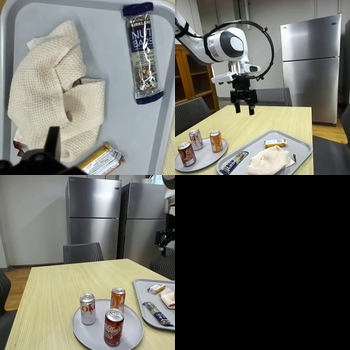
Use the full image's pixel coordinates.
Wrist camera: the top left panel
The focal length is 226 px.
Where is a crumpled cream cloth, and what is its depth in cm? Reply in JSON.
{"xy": [39, 95], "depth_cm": 35.6}
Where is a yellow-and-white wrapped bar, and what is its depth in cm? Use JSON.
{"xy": [101, 162], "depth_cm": 40.3}
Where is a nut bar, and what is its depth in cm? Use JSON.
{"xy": [142, 52], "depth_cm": 35.8}
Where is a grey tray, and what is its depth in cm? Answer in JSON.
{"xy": [117, 117], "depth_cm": 40.6}
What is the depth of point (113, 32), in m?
0.373
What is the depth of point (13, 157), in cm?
44.4
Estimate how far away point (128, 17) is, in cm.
35.6
